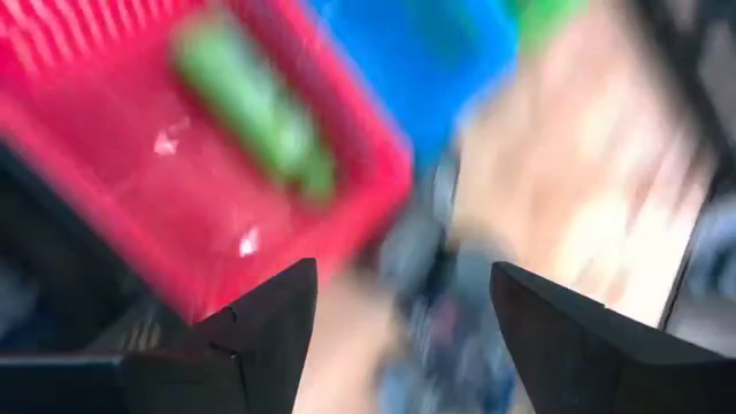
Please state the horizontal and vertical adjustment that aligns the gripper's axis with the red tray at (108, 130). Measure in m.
Aligning the claw with the red tray at (108, 130) in the gripper's own frame takes 0.130 m left and 0.032 m up.
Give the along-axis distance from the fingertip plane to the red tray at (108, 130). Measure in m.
In the pointing direction, the distance still to close between the jaws and the red tray at (108, 130) is 0.073 m.
